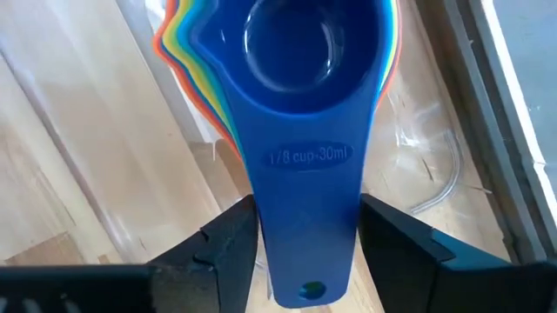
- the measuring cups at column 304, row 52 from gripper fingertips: 5.6 centimetres
